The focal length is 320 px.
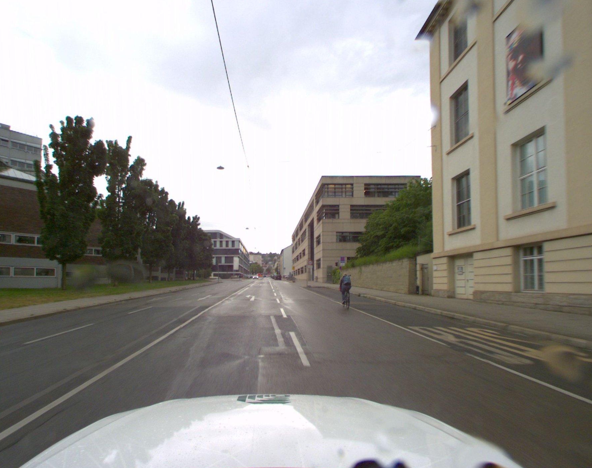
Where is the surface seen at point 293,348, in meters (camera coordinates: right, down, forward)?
(-0.08, 2.32, 6.44)

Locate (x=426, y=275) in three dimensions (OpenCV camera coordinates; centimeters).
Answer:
(894, 299, 2359)

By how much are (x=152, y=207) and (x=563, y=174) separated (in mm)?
41666

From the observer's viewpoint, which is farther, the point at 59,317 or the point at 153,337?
the point at 59,317

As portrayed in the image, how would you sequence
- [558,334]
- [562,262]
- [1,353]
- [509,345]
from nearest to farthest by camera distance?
[1,353] < [509,345] < [558,334] < [562,262]

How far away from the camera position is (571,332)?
8.56 m

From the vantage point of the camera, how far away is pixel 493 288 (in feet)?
52.3

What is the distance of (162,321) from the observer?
10.1 metres

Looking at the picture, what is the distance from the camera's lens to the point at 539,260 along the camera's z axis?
47.4 ft

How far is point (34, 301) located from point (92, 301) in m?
2.74

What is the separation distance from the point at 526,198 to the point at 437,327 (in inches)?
354

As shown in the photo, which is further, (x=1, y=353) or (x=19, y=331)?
(x=19, y=331)

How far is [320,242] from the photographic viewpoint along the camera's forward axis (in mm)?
61537

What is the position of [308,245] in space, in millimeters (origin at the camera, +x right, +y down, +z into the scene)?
(2263, 2702, 74140)

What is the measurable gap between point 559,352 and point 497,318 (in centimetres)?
414

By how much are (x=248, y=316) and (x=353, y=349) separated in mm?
5546

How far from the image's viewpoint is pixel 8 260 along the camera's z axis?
25.1 metres

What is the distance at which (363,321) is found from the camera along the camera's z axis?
10.5m

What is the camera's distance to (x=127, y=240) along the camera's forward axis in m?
32.8

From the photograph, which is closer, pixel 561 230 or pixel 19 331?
pixel 19 331

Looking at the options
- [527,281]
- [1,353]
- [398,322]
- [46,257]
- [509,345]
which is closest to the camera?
[1,353]

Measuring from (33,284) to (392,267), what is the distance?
31261 mm

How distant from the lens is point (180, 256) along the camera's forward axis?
176ft
